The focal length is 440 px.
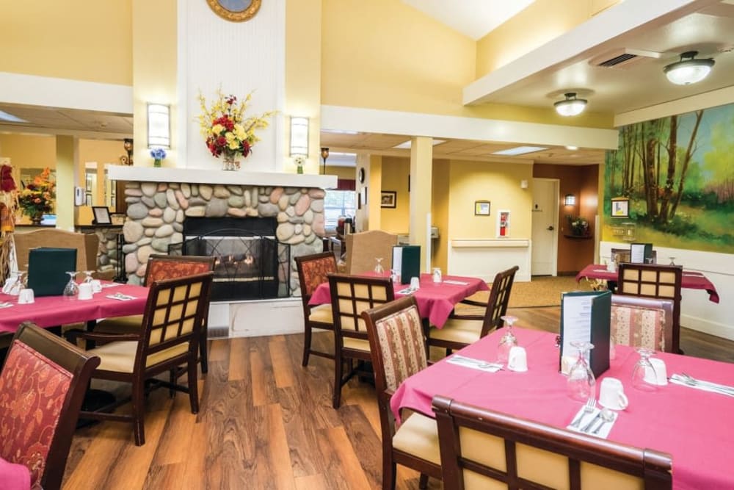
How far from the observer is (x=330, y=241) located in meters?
9.70

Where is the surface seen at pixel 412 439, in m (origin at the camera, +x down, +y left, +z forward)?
(0.78, -0.18, 1.76)

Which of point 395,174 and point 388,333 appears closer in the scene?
point 388,333

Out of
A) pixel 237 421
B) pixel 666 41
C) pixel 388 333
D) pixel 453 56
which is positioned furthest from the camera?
pixel 453 56

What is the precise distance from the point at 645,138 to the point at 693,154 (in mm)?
793

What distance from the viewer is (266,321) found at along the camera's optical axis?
4812 mm

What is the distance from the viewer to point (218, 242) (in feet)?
16.3

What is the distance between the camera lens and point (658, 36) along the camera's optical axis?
3.62 meters

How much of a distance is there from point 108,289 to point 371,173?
6.33 metres

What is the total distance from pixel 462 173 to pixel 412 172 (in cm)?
283

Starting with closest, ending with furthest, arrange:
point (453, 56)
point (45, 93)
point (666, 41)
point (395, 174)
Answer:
1. point (666, 41)
2. point (45, 93)
3. point (453, 56)
4. point (395, 174)

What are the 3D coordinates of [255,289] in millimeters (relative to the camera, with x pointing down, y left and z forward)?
(511, 1278, 5016)

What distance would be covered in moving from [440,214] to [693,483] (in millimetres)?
7704

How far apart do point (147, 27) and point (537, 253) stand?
8.35m

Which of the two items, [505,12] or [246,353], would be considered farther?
[505,12]

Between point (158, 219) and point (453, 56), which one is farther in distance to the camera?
point (453, 56)

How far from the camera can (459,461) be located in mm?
1020

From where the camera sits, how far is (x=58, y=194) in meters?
7.11

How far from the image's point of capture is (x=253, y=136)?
470 centimetres

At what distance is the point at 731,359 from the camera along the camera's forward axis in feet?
14.0

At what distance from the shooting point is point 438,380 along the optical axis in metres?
1.61

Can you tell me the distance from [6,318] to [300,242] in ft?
9.88

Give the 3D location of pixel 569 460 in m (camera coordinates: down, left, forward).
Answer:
(0.43, -0.40, 0.87)
